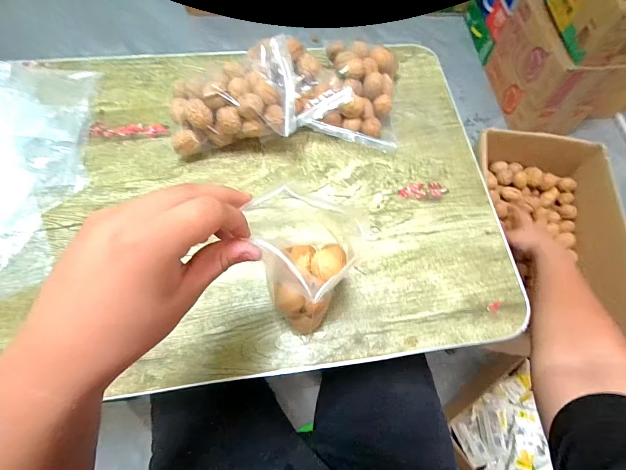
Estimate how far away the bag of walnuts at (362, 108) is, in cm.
48.3
